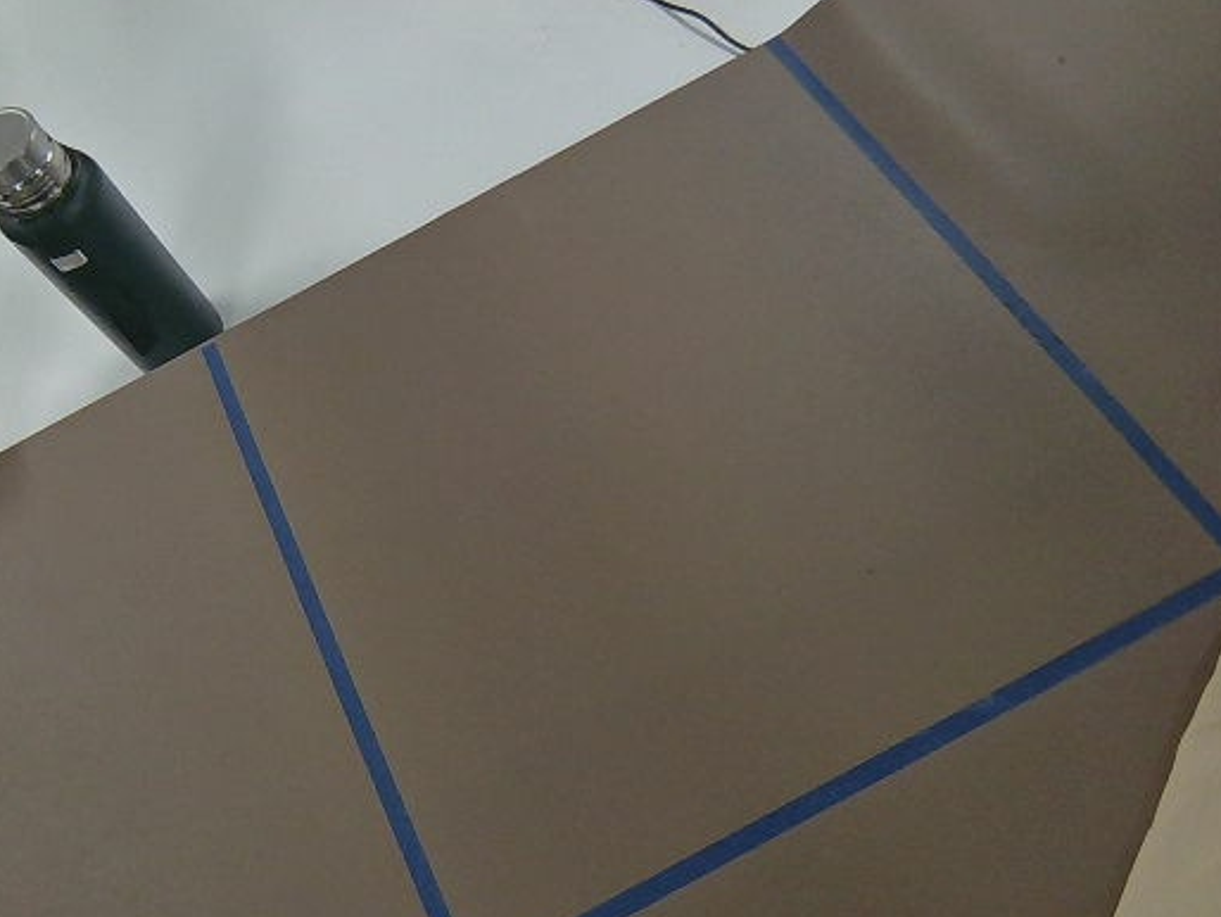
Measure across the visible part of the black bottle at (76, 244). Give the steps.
Physical size ≈ 6.5 cm
Edges: (44, 271), (126, 203)
Apparent size = √((126 − 44)² + (271 − 203)²) = 107 px
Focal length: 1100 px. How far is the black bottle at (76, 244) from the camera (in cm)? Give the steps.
Depth = focal length × physical size / apparent size = 1100 × 6.5 / 107 = 66.8 cm
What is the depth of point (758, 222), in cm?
63.2
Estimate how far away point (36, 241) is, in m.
0.659
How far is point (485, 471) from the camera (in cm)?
60.4
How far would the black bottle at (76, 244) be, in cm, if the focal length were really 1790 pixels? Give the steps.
Depth = focal length × physical size / apparent size = 1790 × 6.5 / 107 = 108.7 cm
